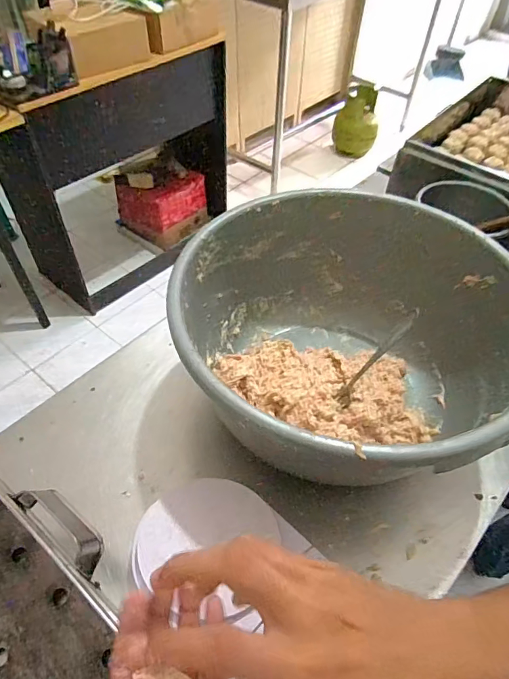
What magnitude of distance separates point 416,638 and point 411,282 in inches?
19.29

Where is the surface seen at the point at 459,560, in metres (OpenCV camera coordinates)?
(0.216, 0.237, 0.427)

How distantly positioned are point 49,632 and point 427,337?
1.870 ft

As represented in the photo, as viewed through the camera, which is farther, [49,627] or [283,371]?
[283,371]

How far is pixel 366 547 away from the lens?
0.433 meters

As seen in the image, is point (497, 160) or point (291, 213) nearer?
point (291, 213)

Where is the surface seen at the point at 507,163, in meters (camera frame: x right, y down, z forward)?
(0.535, -0.354, 1.027)

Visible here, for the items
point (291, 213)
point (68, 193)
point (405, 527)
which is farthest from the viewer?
point (68, 193)

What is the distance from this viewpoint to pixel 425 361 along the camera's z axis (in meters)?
0.606

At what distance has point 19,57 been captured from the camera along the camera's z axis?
133.3 cm

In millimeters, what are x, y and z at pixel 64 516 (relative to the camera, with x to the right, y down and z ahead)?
(-174, 163, 363)

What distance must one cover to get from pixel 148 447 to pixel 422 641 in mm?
370

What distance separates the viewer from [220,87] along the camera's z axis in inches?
76.00

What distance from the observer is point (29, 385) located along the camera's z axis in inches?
62.13

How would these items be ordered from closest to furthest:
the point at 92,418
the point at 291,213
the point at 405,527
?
the point at 405,527, the point at 92,418, the point at 291,213

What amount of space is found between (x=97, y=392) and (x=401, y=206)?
455 millimetres

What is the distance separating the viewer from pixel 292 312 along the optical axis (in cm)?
65.8

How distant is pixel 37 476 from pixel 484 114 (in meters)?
1.257

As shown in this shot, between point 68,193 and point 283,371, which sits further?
point 68,193

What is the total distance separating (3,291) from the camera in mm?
1958

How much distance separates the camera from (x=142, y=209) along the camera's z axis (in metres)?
2.144

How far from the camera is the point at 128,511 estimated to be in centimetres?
43.8

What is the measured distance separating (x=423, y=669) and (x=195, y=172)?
222.6 centimetres
